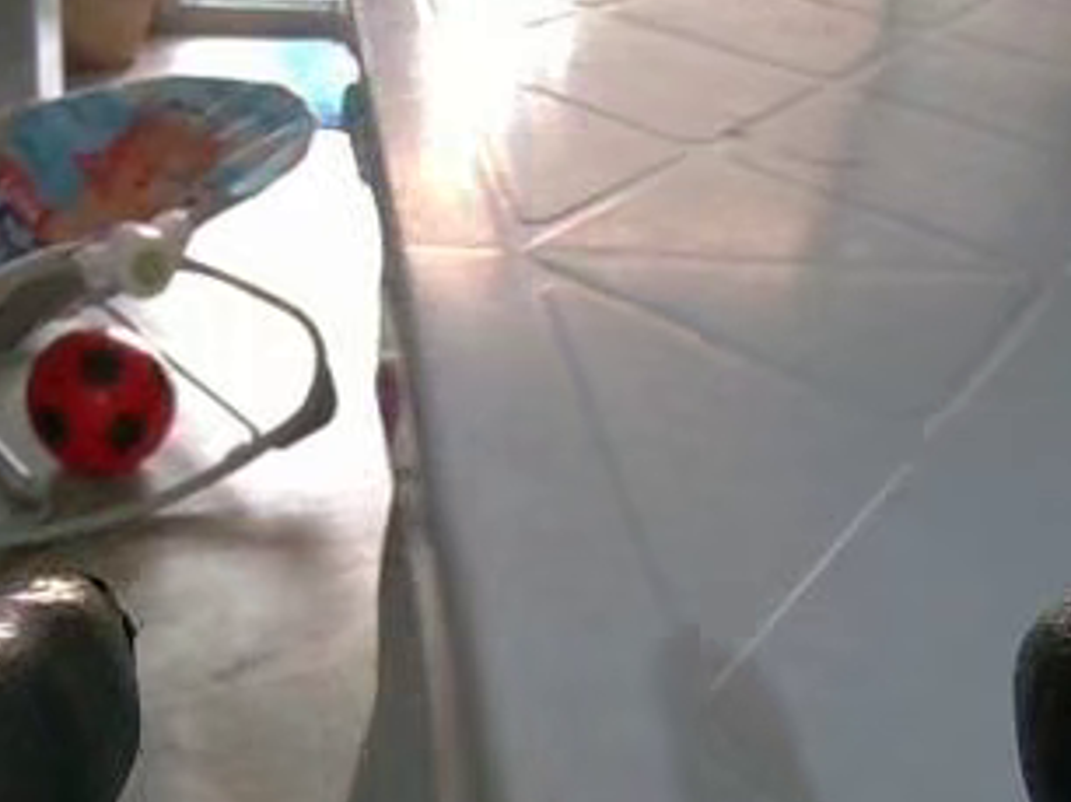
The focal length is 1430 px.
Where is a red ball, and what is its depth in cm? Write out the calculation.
Position in the image: (99, 404)
Edge pixels: (43, 348), (150, 454)
Apparent span = √((150 - 43)² + (454 - 348)²) = 151 px
Real span ≈ 14.2 cm
Distance = focal length · real span / apparent span = 1430 · 14.2 / 151 = 134.5 cm
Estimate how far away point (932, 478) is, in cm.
26.1
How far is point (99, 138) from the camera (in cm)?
145.8
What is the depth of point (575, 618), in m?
0.213
